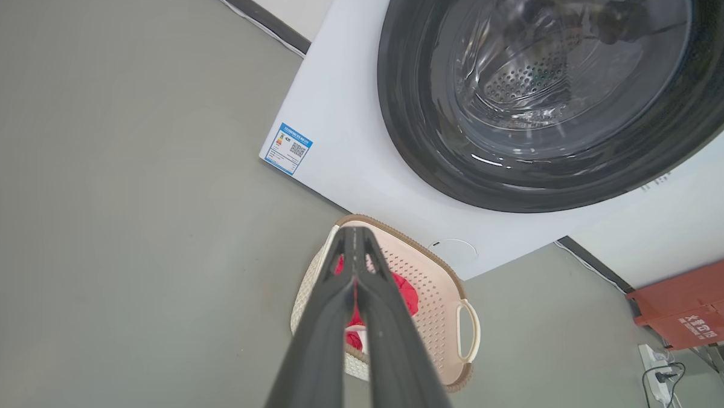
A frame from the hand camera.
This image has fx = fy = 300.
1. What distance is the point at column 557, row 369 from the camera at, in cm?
Its depth is about 84.7 cm.
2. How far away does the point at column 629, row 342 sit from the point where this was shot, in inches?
Looks like 45.9 in.
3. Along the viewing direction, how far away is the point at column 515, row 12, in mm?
Somewhere near 401 mm.
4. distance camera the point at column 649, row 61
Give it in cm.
Roughly 39.4 cm from the viewpoint.
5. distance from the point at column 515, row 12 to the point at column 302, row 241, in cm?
It's about 53.3 cm.
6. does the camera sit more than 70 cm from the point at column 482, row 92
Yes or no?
no
